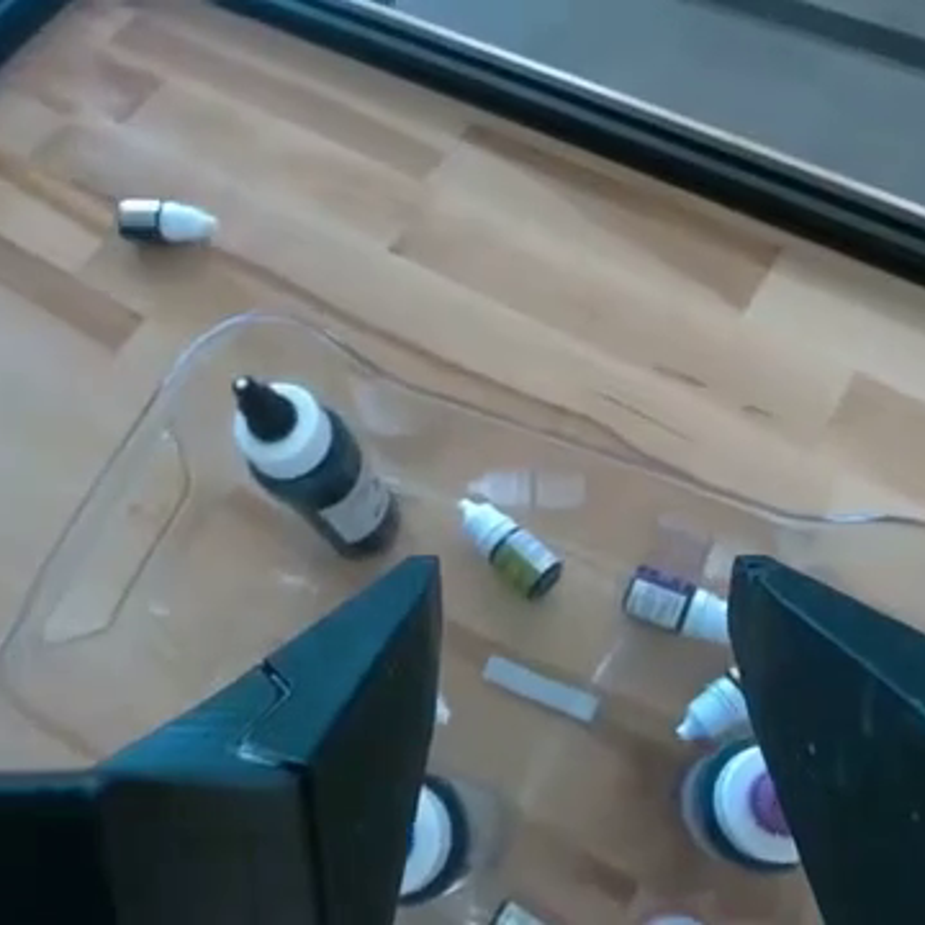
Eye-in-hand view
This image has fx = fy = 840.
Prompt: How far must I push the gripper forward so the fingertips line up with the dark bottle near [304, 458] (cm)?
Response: 15.3 cm

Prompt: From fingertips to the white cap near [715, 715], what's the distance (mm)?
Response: 206 mm

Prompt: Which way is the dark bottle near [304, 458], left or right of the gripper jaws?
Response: Left

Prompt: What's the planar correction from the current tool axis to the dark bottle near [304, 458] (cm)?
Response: 8.1 cm to the left; 3.7 cm down

